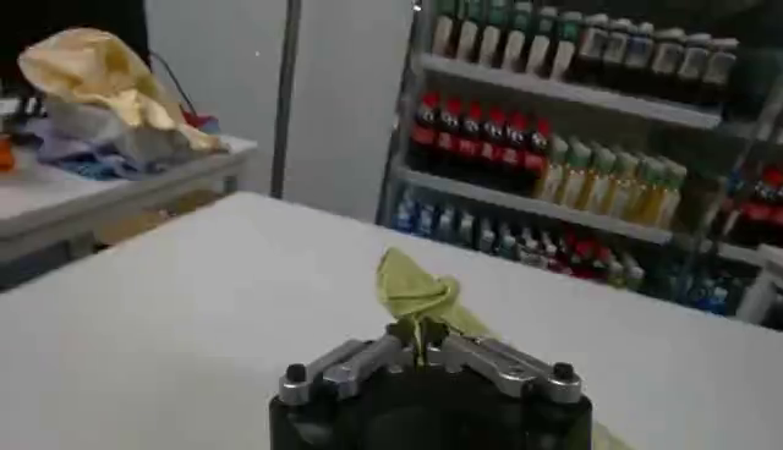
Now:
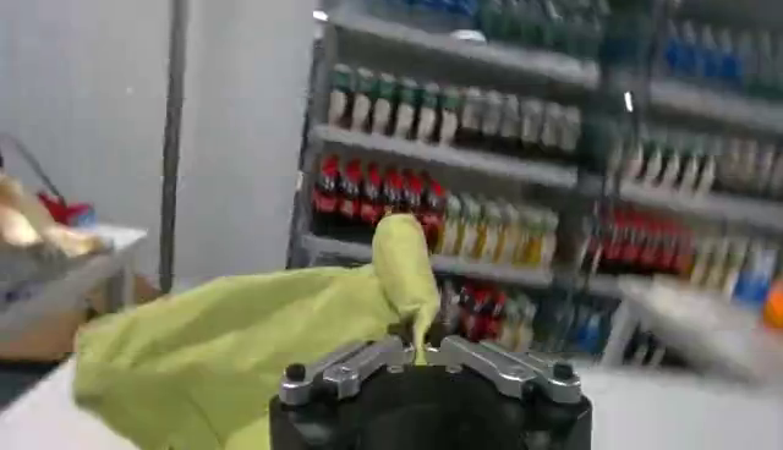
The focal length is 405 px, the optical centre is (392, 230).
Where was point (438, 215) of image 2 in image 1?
[542, 158]
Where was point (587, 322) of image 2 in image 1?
[712, 288]
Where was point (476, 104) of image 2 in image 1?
[600, 31]
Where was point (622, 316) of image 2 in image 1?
[761, 284]
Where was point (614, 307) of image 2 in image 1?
[751, 276]
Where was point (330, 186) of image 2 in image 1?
[430, 118]
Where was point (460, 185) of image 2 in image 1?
[571, 125]
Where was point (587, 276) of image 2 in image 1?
[717, 239]
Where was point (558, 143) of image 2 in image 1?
[701, 78]
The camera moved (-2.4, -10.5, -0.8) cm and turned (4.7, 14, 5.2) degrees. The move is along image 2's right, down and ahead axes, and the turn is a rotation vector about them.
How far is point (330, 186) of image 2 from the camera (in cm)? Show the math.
In image 1: (430, 118)
Lens distortion: small
Corrected for the turn = (430, 118) rotated by (-4.7, -14, -5.2) degrees = (322, 154)
Disparity in y = 154 - 186 = -32 px
Pixels from centre = 154 - 230 = -76 px
Depth = (focal length × move down - pixels from centre × move ahead) / disparity = (405 × (-10.5) - (-76) × (-0.8)) / (-32) = (-4252.5 - 60.8) / (-32) = -4313.3 / (-32) = 134.8 cm
